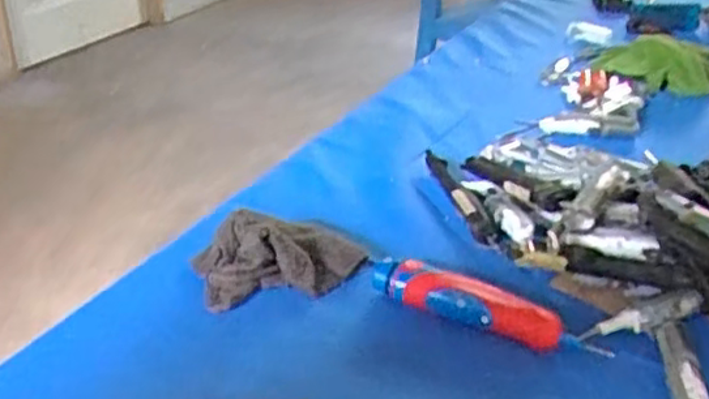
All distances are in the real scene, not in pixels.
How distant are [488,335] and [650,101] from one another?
452mm

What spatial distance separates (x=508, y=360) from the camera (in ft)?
1.641

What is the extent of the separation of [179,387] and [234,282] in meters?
0.103

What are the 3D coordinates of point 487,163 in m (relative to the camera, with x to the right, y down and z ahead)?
(0.115, -0.031, 0.710)

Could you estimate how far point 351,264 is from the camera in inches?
23.48

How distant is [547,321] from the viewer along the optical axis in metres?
0.514

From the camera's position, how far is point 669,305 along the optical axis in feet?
1.702

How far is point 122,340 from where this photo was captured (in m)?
0.529

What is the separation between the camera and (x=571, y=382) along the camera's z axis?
481 mm

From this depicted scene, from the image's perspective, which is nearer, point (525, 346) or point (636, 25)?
point (525, 346)

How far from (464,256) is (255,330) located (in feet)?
0.579

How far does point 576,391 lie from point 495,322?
7.1 cm

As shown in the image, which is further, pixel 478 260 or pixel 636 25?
pixel 636 25

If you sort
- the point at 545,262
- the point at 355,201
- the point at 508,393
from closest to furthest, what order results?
1. the point at 508,393
2. the point at 545,262
3. the point at 355,201

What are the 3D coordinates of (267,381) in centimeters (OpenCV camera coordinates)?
(-5.3, 11.1, 49.7)

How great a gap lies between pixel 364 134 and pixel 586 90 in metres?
0.259

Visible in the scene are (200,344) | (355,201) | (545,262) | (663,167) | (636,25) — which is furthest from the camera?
(636,25)

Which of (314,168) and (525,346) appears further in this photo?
(314,168)

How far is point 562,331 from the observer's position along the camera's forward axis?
1.674 feet

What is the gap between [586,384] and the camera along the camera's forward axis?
1.571ft

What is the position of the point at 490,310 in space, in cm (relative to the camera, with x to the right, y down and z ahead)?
(8.8, 7.2, 53.0)

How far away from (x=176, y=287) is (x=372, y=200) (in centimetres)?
20.9

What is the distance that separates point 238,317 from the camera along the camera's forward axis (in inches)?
21.85
